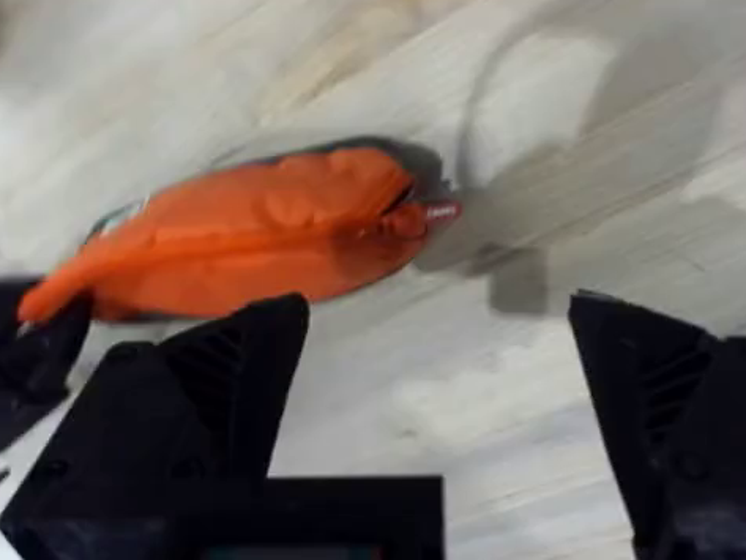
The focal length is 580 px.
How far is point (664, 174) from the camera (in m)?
0.30
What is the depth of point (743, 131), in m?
0.29
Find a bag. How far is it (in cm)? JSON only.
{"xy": [303, 221], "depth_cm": 27.3}
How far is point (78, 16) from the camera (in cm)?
36.1
